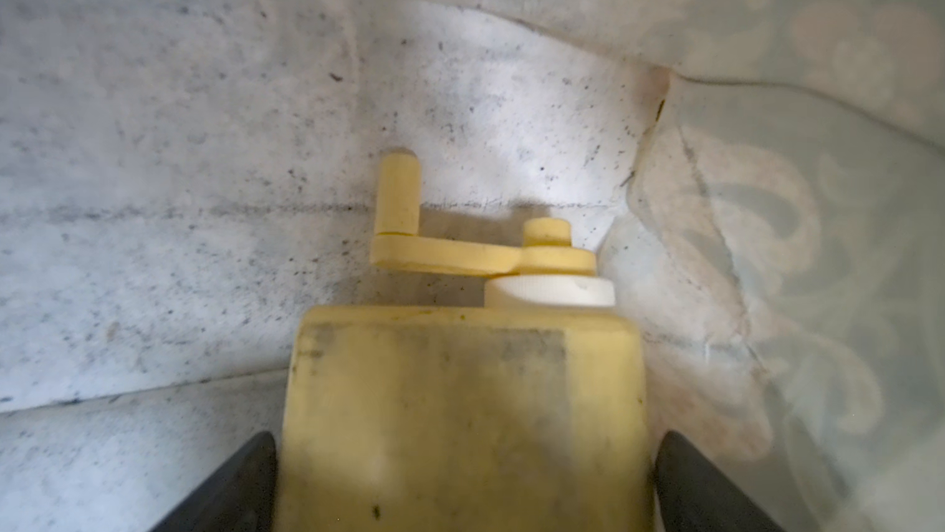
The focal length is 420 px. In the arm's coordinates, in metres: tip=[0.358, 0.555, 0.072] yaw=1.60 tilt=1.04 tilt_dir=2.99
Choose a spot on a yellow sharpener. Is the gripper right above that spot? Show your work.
Yellow sharpener: pixel (464, 453)
Where the gripper would land: (461, 462)
Offset right in the picture ≈ -0.002 m
Offset up in the picture ≈ 0.001 m
Picture right, in the arm's axes = (cos(yaw), sin(yaw)) = (cos(1.60), sin(1.60)) = (-0.029, 1.000)
Picture up, in the arm's axes = (-sin(yaw), cos(yaw)) = (-1.000, -0.029)
Move = offset right × picture right + offset up × picture up = -0.002 × (-0.029, 1.000) + 0.001 × (-1.000, -0.029) = (-0.001, -0.002) m
Goal = tip + move = (0.358, 0.555) + (-0.001, -0.002) = (0.357, 0.553) m
Distance to move = √((-0.001)² + (-0.002)²) = 0.002 m
Lined up (within 0.02 m)? 0.002 < 0.02, so yes
